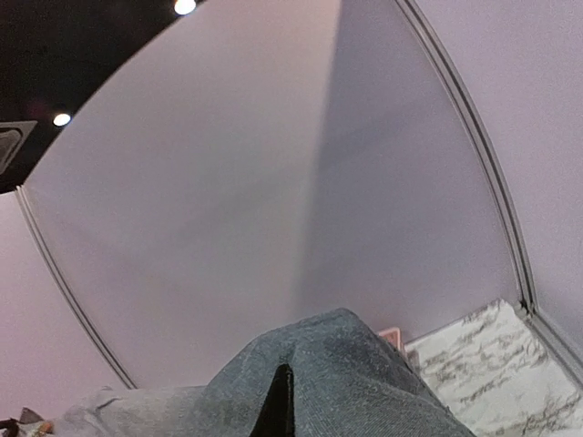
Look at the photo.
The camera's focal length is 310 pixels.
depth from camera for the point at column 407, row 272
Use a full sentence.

In camera coordinates, the point at column 407, row 272 has a depth of 62.8 centimeters.

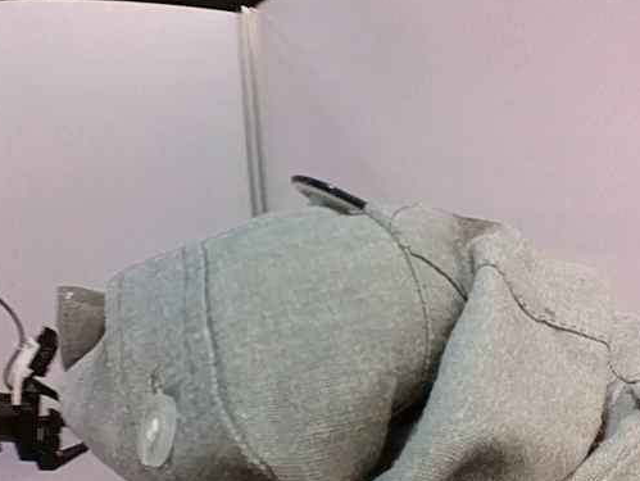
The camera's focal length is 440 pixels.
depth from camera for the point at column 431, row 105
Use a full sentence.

In camera coordinates, the point at column 431, row 105 has a depth of 53.9 centimeters.

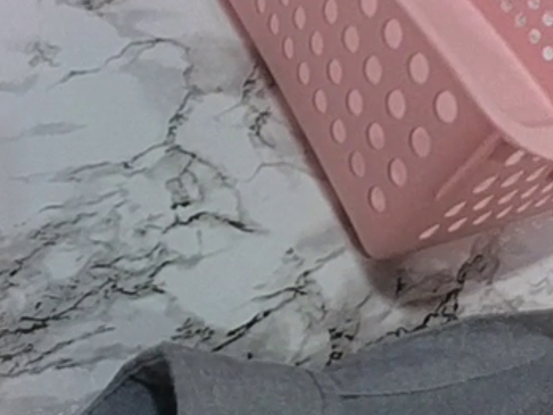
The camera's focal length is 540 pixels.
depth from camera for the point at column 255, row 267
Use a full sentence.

In camera coordinates, the point at column 255, row 267 has a depth of 18.0 centimeters.

